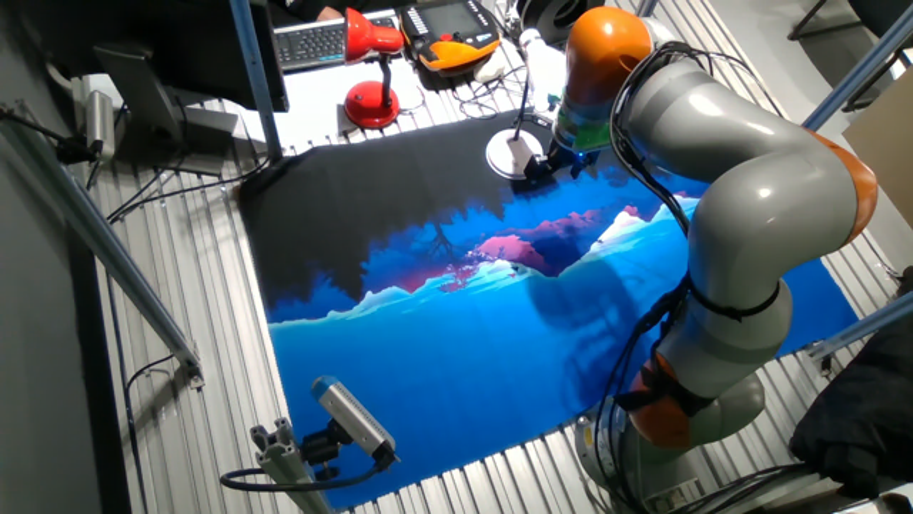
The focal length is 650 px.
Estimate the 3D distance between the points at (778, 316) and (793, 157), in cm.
20.4
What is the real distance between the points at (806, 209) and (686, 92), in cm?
22.6
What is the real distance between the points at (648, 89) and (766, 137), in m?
0.169
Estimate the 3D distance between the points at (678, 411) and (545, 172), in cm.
53.8
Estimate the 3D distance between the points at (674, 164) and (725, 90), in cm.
11.2
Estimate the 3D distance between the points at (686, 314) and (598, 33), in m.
0.425
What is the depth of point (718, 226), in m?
0.719
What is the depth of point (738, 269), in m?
0.732
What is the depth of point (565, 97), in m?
1.090
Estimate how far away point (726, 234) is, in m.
0.713
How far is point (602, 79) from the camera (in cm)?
98.5
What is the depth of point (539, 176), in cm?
127.8
